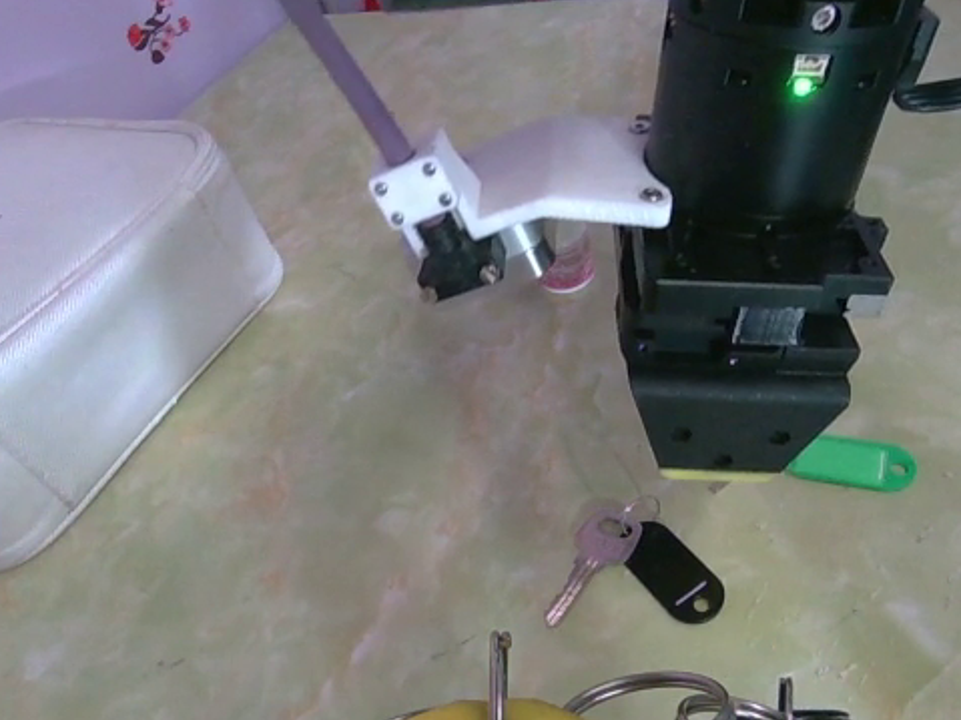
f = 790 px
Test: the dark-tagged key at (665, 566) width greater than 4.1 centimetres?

no

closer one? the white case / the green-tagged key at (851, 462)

the green-tagged key

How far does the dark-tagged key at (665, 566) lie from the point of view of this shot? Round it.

29 centimetres

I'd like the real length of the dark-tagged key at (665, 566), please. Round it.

4 centimetres

